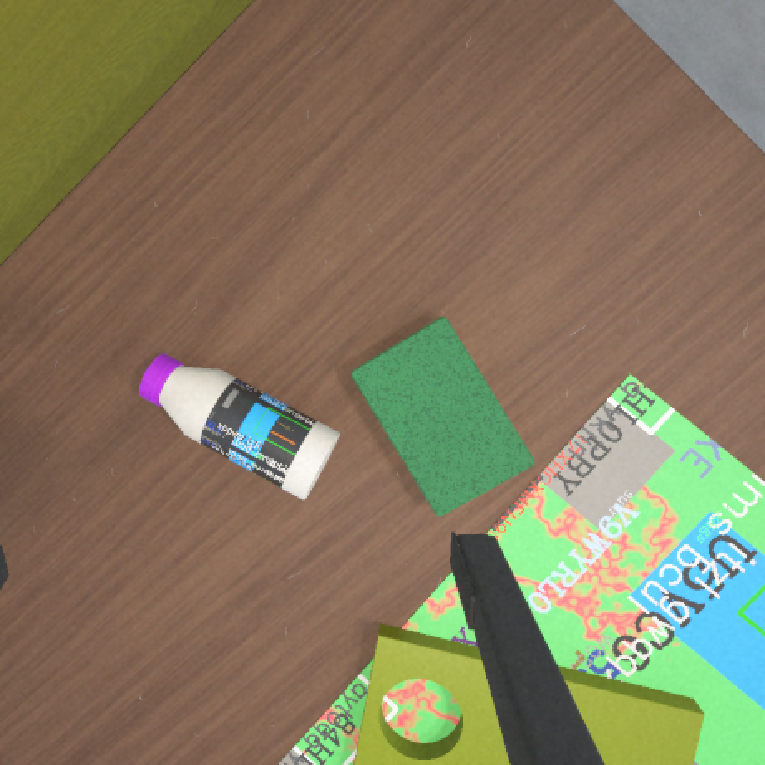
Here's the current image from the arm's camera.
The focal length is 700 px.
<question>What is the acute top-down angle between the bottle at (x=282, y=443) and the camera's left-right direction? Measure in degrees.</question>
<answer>around 27 deg</answer>
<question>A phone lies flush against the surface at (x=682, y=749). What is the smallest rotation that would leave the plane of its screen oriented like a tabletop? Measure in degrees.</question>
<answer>around 0 deg</answer>
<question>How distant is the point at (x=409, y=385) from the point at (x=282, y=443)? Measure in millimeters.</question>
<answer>around 80 mm</answer>
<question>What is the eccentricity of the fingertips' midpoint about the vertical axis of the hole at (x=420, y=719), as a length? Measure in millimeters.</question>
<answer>around 195 mm</answer>
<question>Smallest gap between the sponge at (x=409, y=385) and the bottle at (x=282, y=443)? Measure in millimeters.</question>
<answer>around 24 mm</answer>
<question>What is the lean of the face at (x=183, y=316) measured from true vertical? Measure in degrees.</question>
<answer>around 90 deg</answer>
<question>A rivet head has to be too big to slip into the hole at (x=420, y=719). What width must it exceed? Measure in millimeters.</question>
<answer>around 50 mm</answer>
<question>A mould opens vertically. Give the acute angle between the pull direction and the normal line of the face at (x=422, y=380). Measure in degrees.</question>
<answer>around 0 deg</answer>
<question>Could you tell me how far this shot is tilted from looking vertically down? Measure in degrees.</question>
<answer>around 6 deg</answer>
